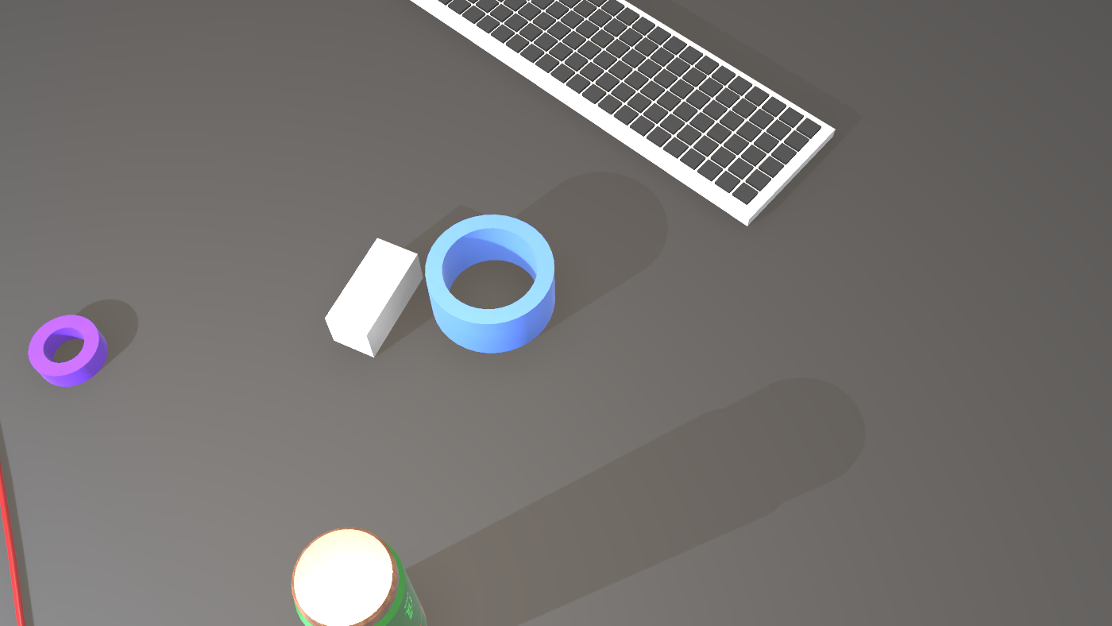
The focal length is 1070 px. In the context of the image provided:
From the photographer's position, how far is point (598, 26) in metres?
1.03

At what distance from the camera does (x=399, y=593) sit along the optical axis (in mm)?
647

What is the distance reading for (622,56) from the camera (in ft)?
3.30

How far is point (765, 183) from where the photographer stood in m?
0.93

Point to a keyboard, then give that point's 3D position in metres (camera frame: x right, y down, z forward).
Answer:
[650, 92], at (0.087, -0.201, 0.980)

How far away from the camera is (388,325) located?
87.0cm

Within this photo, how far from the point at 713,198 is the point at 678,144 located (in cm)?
6.0

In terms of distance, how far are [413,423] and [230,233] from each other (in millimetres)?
248

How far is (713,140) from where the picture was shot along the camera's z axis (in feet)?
3.14

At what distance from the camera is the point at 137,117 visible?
995mm

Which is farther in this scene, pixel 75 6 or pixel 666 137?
pixel 75 6

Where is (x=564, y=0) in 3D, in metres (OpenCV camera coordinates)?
(0.008, -0.303, 1.039)

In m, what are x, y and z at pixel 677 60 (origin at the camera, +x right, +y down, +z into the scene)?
(0.113, -0.235, 0.999)

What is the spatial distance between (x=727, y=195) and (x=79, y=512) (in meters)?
0.58

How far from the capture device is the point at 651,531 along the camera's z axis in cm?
79.3

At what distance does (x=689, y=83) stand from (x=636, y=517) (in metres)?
0.41

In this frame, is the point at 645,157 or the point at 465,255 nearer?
the point at 465,255

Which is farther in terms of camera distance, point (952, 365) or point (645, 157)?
point (645, 157)
